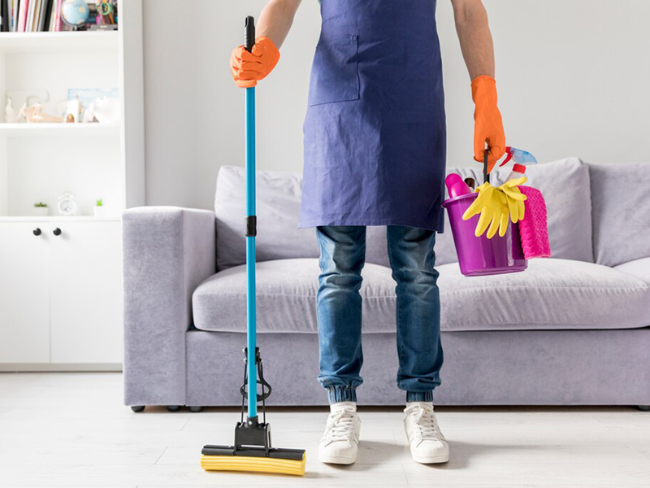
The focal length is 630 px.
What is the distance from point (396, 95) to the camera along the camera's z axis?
1400 millimetres

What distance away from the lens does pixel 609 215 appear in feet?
7.42

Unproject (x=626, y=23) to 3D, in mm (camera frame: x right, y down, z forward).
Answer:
(1259, -917, 2623)

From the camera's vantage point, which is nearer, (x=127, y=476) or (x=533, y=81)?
(x=127, y=476)

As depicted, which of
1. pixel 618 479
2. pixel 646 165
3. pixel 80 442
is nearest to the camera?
pixel 618 479

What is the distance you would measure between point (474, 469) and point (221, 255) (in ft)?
3.93

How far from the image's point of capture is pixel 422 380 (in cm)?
145

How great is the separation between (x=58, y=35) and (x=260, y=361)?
176 cm

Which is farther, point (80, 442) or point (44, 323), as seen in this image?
point (44, 323)

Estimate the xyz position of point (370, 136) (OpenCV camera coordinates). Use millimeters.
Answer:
(102, -239, 1397)

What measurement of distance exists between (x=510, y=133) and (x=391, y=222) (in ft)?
4.79

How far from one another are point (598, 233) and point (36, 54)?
2368mm

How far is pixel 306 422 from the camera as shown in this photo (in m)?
1.70

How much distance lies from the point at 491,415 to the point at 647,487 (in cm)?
56

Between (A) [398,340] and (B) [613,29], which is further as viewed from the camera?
(B) [613,29]

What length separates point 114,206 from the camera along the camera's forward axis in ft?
8.77

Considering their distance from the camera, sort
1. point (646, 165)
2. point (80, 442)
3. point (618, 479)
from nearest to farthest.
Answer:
point (618, 479)
point (80, 442)
point (646, 165)

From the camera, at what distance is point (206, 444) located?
1496 mm

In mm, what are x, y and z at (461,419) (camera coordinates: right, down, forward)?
(373, 479, 1722)

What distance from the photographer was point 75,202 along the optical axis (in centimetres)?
265

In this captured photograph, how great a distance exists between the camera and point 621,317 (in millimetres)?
1752

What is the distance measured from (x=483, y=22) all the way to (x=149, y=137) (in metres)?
1.61

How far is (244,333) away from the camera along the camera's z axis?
180 centimetres
